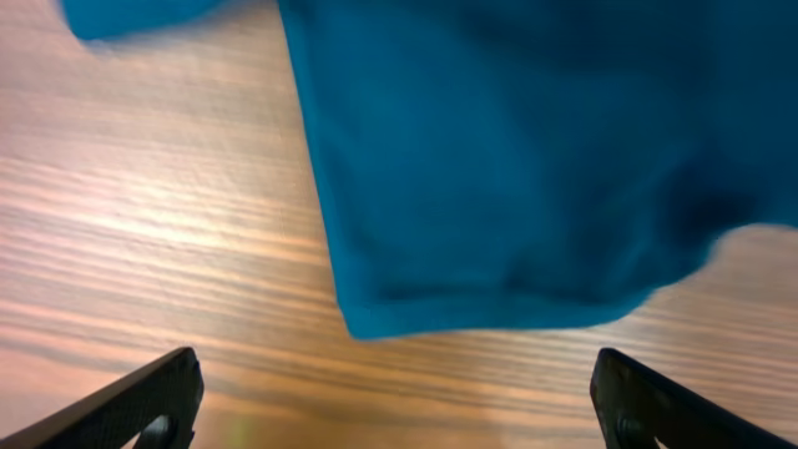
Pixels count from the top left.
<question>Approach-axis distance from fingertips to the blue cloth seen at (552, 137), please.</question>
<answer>8.9 cm</answer>
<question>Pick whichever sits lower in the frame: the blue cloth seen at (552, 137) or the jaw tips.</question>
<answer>The jaw tips</answer>
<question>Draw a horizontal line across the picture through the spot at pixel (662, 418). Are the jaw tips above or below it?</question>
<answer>Above</answer>
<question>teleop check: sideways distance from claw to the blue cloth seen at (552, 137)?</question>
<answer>Right 6.2 cm</answer>
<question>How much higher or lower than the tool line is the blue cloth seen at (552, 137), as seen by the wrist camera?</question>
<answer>Up 3.3 cm</answer>
